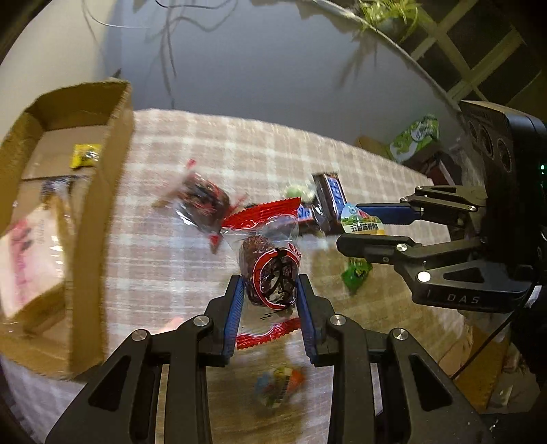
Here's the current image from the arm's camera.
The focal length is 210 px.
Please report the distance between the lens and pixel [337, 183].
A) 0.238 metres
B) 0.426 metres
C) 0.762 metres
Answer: A) 0.238 metres
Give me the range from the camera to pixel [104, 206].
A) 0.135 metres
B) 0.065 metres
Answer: A) 0.135 metres
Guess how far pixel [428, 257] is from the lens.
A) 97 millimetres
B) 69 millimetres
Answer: A) 97 millimetres
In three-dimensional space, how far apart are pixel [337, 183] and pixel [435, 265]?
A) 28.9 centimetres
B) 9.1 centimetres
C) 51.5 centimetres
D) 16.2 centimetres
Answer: D) 16.2 centimetres
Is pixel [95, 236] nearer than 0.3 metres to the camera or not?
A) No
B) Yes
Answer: B) Yes
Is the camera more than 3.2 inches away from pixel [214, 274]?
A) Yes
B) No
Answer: A) Yes
